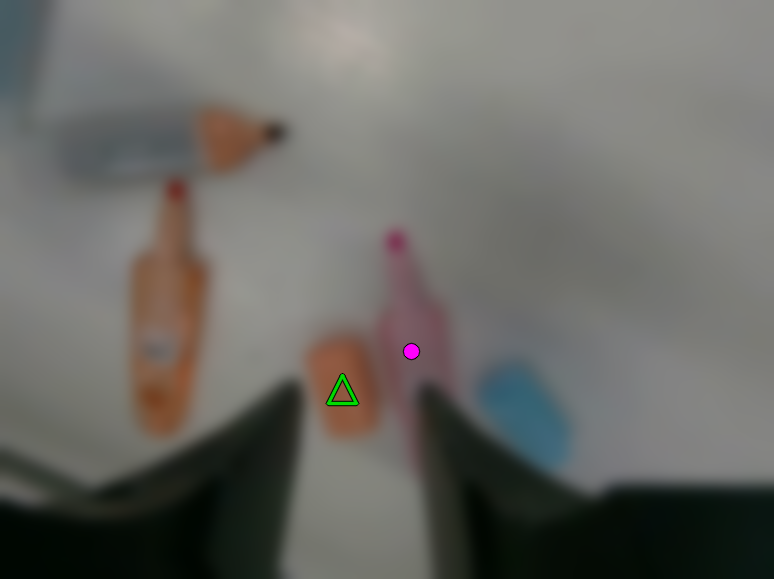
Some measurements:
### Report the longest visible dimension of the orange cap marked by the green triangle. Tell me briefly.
1.7 in or so.

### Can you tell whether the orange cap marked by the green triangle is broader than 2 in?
No.

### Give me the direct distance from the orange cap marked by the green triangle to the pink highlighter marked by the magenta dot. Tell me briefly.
Close to 1.3 in.

